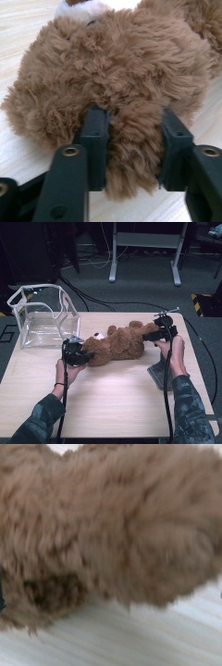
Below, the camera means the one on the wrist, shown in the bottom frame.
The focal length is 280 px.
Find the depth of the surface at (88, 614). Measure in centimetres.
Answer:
Around 22 centimetres
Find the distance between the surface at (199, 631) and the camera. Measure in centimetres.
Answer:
Around 22 centimetres
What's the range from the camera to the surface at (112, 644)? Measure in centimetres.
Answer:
Around 22 centimetres
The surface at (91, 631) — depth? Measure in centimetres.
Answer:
Around 22 centimetres
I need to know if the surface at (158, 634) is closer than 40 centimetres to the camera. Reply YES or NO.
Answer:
YES
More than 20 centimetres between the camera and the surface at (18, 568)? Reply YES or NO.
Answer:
NO
